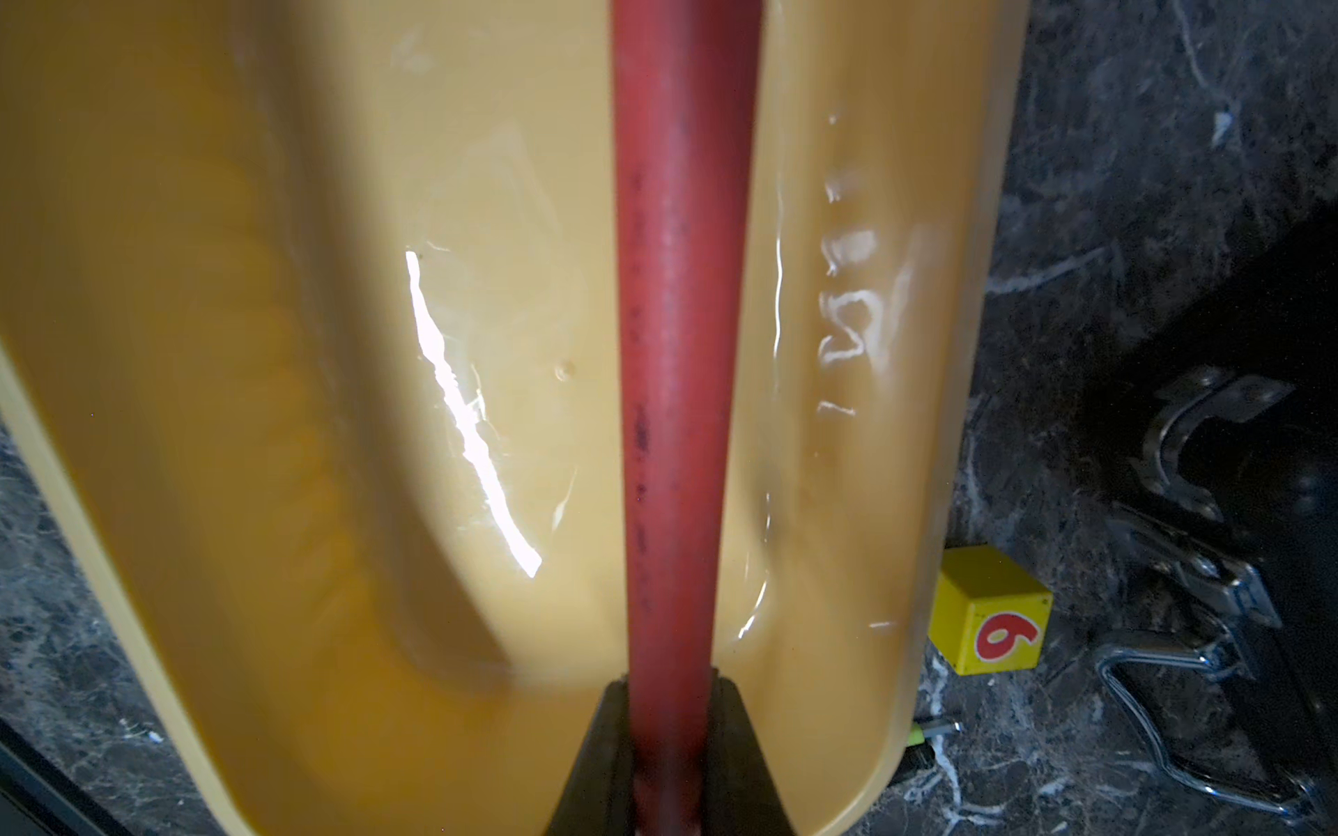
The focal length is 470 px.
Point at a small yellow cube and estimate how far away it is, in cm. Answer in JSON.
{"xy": [987, 607], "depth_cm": 14.9}
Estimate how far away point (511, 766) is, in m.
0.158
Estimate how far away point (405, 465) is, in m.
0.144
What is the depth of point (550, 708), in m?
0.172
